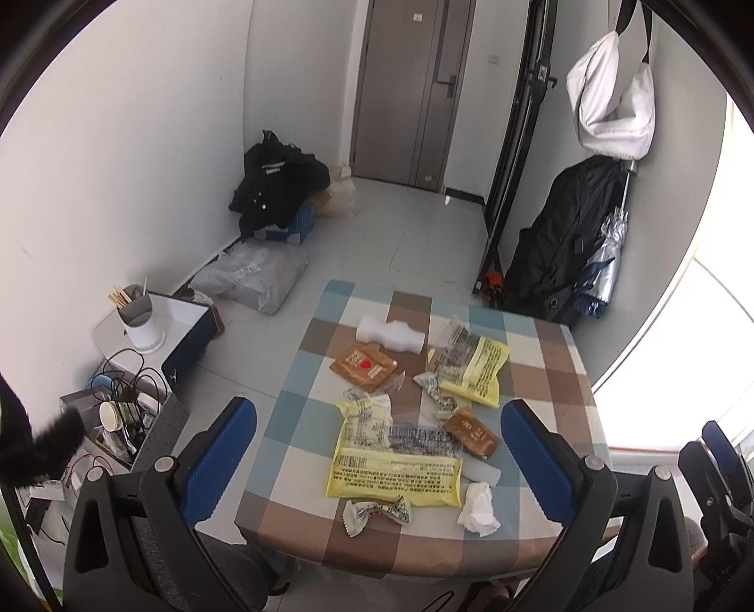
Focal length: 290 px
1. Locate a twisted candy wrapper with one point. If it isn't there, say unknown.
(360, 516)
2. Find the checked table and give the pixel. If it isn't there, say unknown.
(556, 377)
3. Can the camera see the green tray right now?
No.
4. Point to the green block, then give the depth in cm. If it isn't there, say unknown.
unknown
